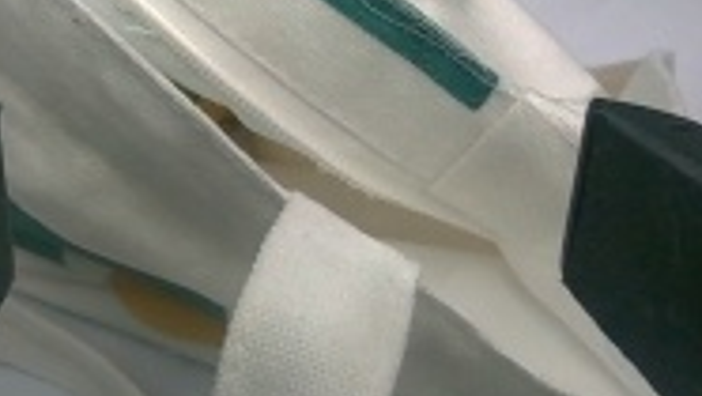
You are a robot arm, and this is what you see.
Between the point at (481, 220) and the point at (605, 5), the nearer to the camera turns out to be the point at (481, 220).
Between the point at (156, 371) and the point at (692, 390), the nearer to the camera turns out to be the point at (692, 390).
Between the point at (201, 9) and the point at (651, 254), the nearer to the camera turns out to be the point at (651, 254).
From the viewpoint of this photo, the point at (96, 292) is 0.24 m away.
The segment joining the point at (605, 5) and the point at (692, 390) has a length of 0.34 m.
The straight-line distance between the point at (201, 9) and the point at (156, 371) is 0.13 m.
